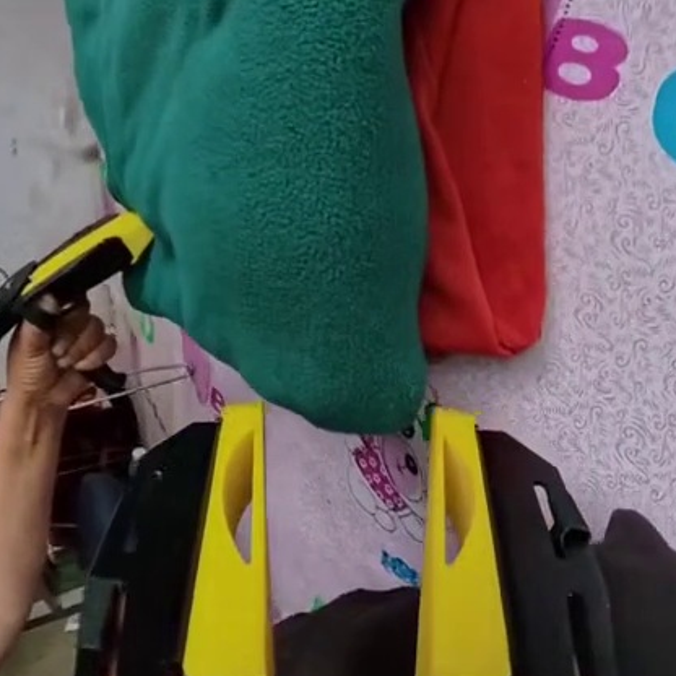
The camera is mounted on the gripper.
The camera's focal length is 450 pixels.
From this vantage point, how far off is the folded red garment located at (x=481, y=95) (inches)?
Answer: 5.7 inches
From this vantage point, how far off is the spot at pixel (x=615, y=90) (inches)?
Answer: 5.0 inches
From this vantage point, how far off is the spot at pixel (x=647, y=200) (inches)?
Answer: 5.0 inches
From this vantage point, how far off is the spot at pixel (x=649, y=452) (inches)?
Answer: 5.3 inches
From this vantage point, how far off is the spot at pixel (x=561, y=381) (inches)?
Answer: 6.4 inches
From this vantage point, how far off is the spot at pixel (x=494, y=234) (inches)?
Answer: 6.1 inches
